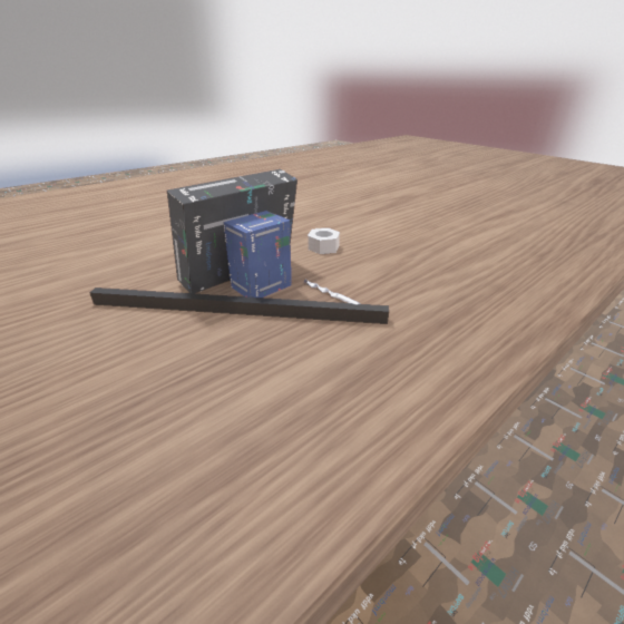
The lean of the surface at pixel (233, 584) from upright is 90 deg.
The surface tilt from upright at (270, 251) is 0 deg.
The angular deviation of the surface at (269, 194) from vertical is 11 deg.
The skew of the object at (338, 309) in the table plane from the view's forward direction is 84 deg.
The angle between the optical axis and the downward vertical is 57 deg.
